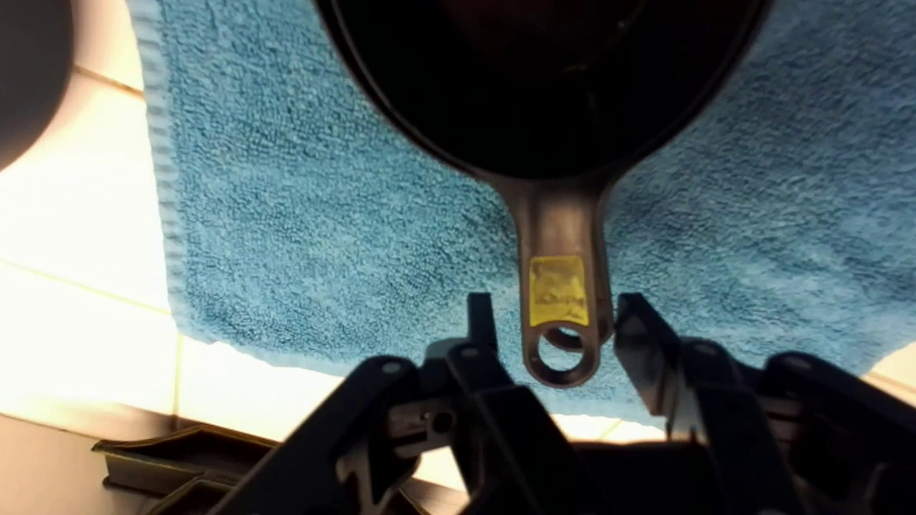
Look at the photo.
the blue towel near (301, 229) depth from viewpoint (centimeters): 20
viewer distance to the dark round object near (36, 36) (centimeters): 14
